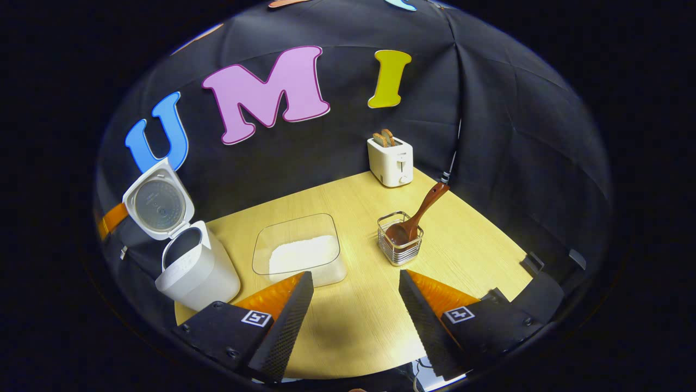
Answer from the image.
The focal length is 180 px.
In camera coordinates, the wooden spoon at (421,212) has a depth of 32 centimetres.
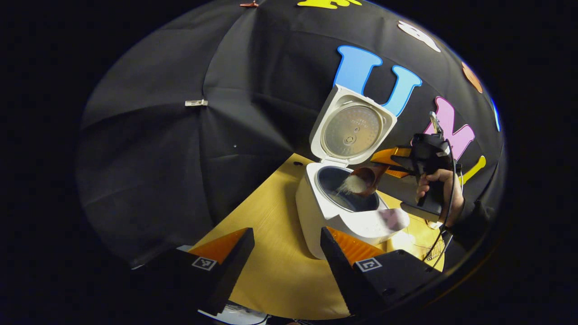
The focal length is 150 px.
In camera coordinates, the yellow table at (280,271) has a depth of 24 centimetres.
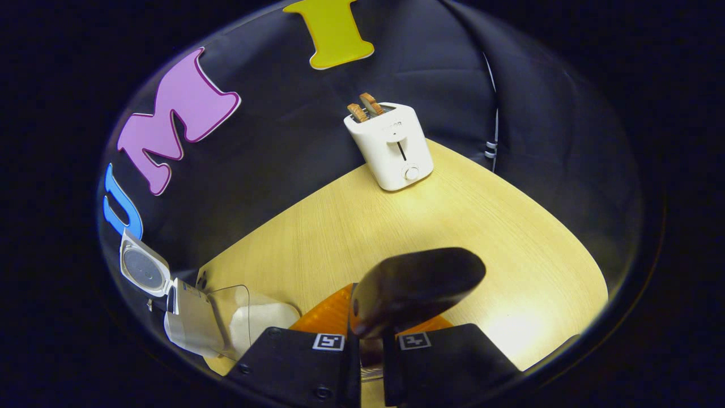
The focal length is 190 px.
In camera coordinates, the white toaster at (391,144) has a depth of 29 centimetres.
